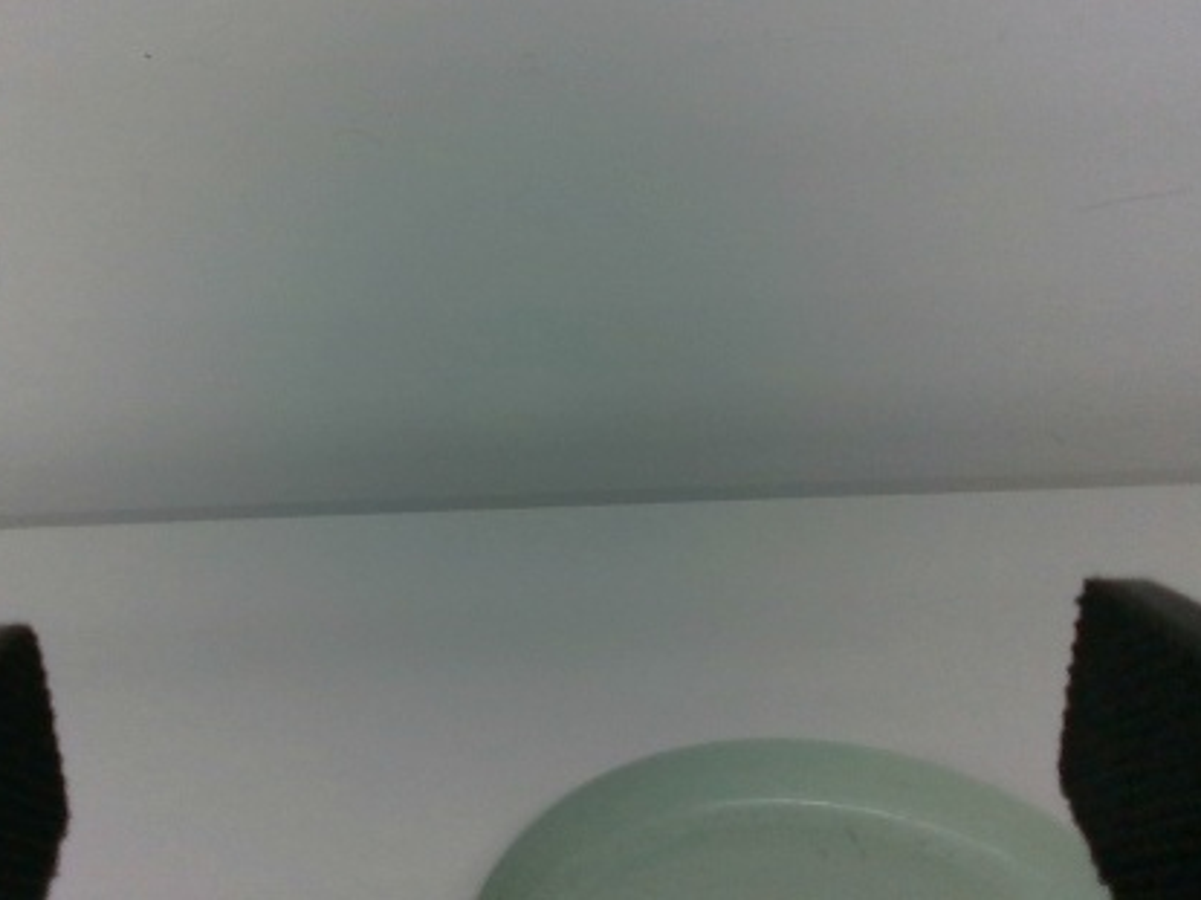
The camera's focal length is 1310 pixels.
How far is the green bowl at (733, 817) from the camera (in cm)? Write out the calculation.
Physical span: about 15.7 cm
Opposite edges: (536, 820), (1054, 820)
Span in pixels = 1054 - 536 = 518 px
Depth = focal length * physical span / span in pixels = 1310 * 15.7 / 518 = 39.7 cm
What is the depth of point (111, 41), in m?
0.60
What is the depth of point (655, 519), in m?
0.60
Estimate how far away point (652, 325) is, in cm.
65.9
